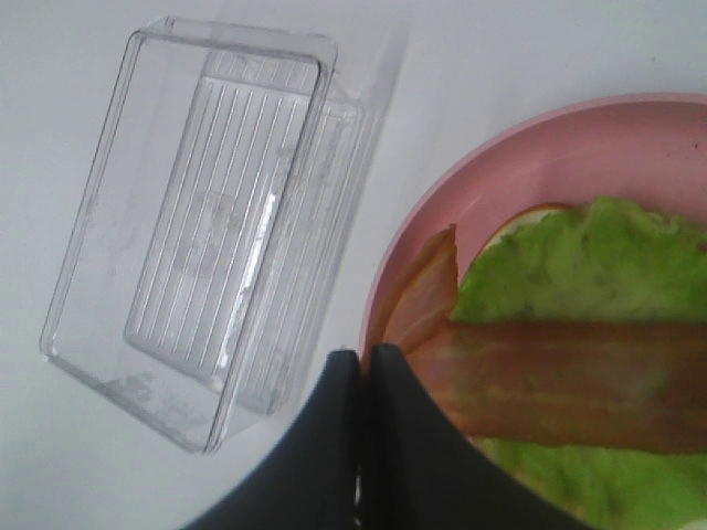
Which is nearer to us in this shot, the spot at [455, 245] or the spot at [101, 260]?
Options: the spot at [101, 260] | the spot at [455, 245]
the spot at [455, 245]
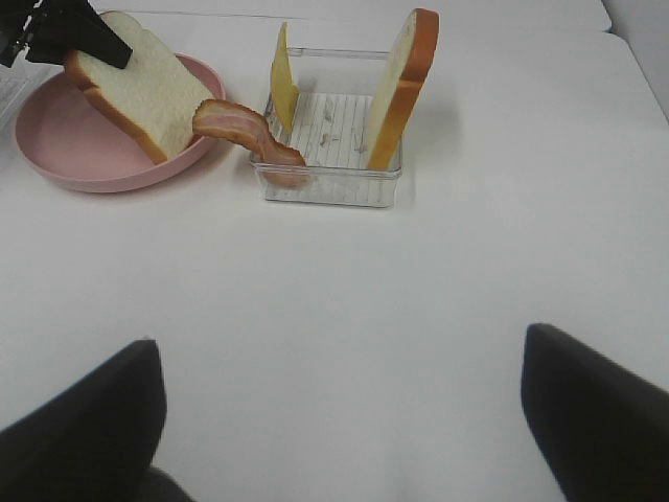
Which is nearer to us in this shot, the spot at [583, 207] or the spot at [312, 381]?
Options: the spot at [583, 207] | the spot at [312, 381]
the spot at [312, 381]
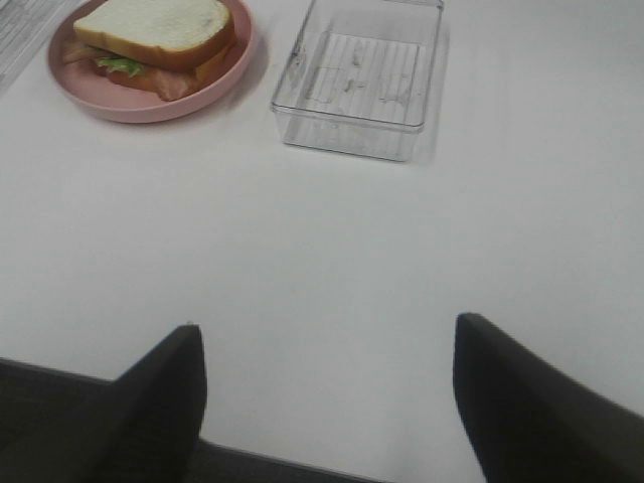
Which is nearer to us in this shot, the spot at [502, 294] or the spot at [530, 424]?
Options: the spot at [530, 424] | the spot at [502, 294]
the spot at [530, 424]
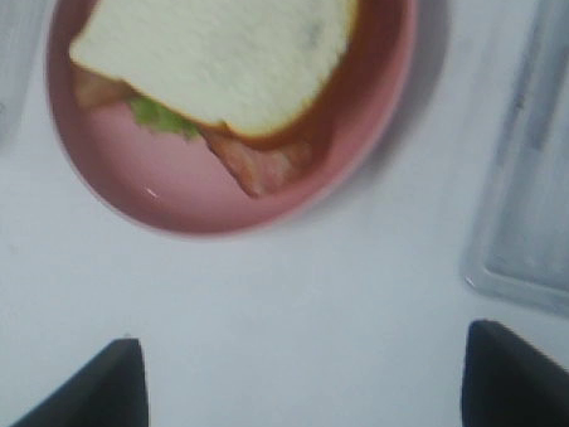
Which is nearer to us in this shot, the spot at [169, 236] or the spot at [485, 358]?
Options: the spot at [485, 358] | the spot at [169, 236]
the spot at [485, 358]
